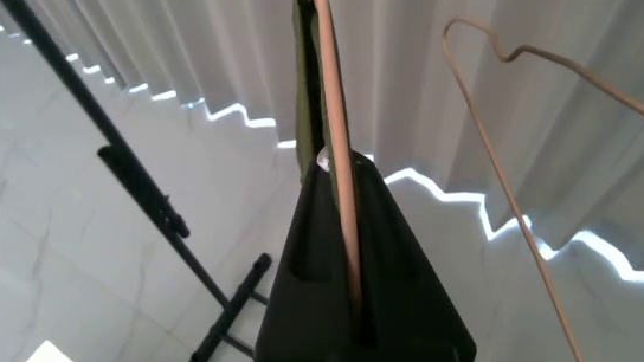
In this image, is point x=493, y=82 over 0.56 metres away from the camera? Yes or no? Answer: yes
